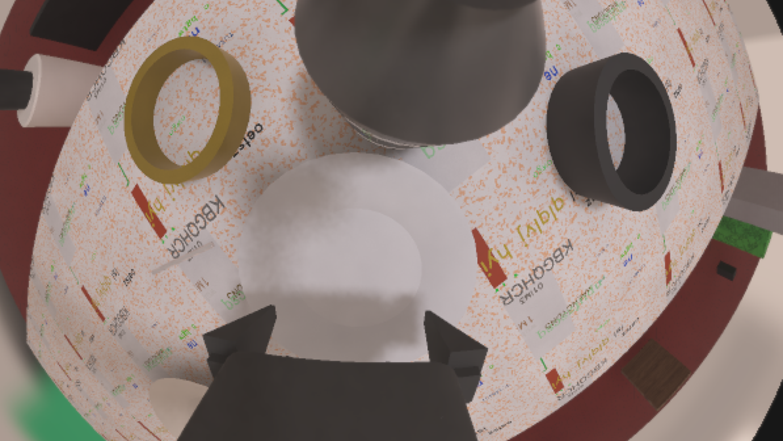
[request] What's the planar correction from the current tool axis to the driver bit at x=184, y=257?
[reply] left by 0.125 metres, up by 0.012 metres
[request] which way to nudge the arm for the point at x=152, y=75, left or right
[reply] left
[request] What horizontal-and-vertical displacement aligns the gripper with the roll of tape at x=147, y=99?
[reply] left by 0.145 metres, up by 0.129 metres
